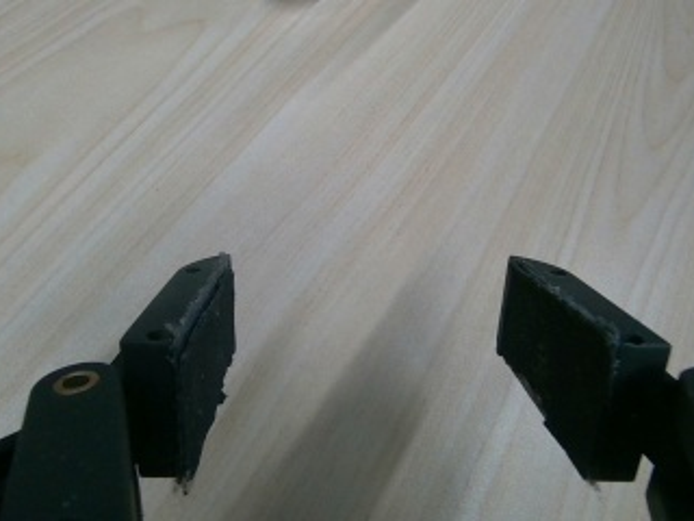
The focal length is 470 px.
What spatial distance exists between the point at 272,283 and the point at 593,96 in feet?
0.487

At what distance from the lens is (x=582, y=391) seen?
7.6 centimetres

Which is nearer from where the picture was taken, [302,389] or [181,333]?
[181,333]

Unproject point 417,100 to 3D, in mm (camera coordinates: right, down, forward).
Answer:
(26, -58, 173)

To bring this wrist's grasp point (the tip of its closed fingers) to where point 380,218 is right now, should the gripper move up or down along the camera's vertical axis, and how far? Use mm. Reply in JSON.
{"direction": "up", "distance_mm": 21}

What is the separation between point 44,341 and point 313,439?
7.4 cm

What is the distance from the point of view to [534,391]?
0.090m

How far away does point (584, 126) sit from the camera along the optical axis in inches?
7.12

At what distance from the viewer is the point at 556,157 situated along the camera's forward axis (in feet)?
0.564

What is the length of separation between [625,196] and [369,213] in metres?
0.094

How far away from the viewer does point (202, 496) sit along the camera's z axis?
109 mm

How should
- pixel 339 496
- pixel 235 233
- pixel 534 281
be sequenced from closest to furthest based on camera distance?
pixel 534 281 → pixel 339 496 → pixel 235 233

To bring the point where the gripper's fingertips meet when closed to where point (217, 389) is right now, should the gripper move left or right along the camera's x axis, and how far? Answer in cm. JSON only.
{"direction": "left", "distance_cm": 2.9}

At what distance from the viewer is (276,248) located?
5.49 inches

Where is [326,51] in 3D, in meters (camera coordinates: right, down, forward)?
(-0.008, -0.079, 0.177)

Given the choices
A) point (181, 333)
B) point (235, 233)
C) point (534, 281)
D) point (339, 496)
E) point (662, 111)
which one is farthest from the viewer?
point (662, 111)

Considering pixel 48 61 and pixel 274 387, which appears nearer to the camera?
pixel 274 387

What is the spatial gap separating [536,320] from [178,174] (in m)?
0.111

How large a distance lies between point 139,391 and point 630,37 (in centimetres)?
23.9

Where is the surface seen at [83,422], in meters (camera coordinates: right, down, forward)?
(-0.032, 0.020, 0.056)

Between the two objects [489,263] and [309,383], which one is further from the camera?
[489,263]

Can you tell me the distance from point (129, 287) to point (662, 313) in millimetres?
161

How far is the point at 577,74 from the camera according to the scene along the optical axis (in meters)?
0.193

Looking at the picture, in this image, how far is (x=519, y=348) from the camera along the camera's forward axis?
9.5 centimetres

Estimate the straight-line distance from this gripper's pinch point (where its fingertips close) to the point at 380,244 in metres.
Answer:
0.035

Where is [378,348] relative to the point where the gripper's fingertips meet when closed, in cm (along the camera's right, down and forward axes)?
(0.4, 1.7, 1.8)

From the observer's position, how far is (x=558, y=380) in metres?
0.083
